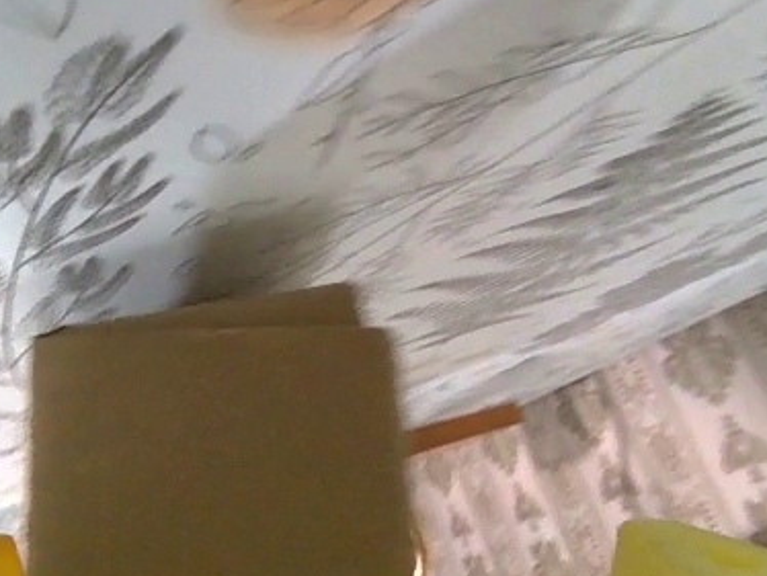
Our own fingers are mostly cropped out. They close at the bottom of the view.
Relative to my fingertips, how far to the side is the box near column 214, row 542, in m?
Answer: Left by 0.013 m.
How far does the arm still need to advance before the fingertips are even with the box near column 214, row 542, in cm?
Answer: 1.0 cm.
